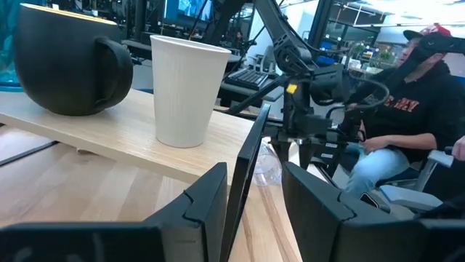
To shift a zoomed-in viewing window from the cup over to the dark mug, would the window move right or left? left
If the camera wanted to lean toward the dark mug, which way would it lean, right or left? left
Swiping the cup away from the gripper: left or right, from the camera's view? left
